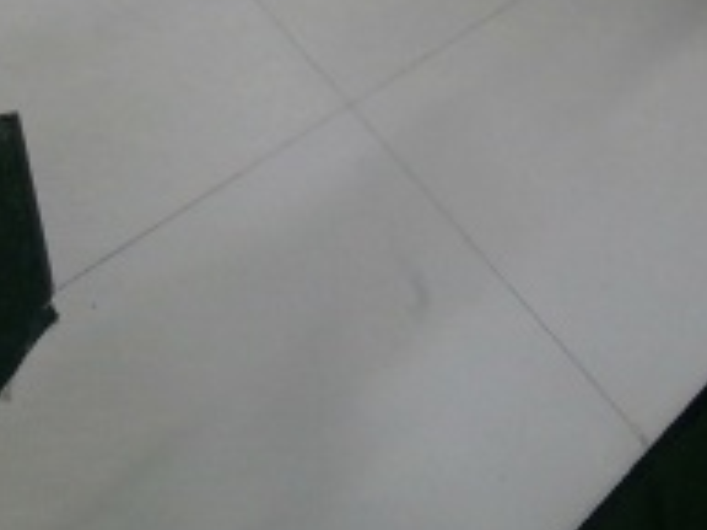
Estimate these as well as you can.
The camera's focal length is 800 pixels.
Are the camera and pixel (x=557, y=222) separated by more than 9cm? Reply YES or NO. YES
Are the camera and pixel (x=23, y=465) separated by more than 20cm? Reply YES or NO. NO
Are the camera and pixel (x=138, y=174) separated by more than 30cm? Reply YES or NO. NO
